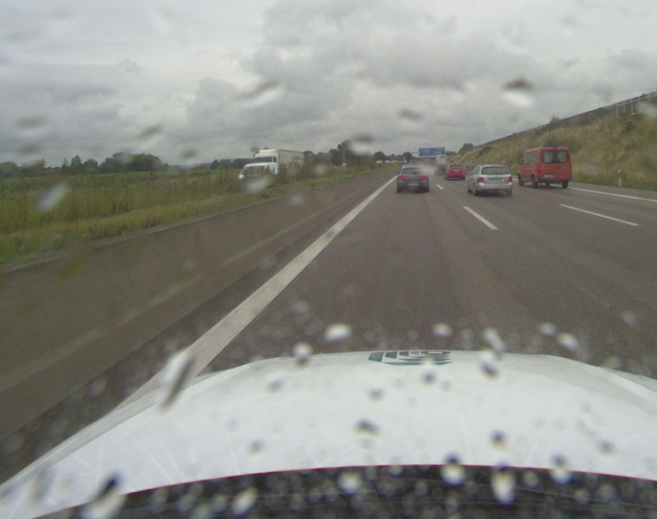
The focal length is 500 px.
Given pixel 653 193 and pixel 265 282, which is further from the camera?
pixel 653 193

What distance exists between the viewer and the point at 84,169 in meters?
7.33

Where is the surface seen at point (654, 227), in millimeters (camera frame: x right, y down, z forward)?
(7401, -643, 10486)

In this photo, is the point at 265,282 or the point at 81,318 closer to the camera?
the point at 81,318

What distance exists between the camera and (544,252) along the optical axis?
8.08 meters

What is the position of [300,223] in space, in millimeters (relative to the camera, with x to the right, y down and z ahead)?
(-537, -809, 11154)

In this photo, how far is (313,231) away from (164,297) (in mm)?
6515

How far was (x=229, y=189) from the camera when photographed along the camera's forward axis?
13129 mm

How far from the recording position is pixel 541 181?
26.0 metres

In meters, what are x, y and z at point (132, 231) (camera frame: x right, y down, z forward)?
(-1.79, -0.29, 5.07)

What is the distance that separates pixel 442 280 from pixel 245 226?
304 cm

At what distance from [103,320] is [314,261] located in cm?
410

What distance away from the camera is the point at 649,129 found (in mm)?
39827

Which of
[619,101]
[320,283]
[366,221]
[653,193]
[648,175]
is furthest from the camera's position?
[619,101]

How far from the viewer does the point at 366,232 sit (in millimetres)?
11335

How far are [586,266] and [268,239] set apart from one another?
16.5 feet

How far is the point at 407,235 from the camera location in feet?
34.2

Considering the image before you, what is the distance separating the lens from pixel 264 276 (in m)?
7.27

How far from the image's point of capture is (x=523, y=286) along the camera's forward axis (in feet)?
19.9

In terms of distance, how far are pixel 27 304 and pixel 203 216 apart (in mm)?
3041

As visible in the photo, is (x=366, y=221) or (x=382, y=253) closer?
(x=382, y=253)

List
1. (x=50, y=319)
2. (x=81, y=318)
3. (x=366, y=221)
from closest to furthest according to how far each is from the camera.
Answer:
(x=50, y=319) → (x=81, y=318) → (x=366, y=221)

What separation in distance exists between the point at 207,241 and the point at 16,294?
2.90 metres
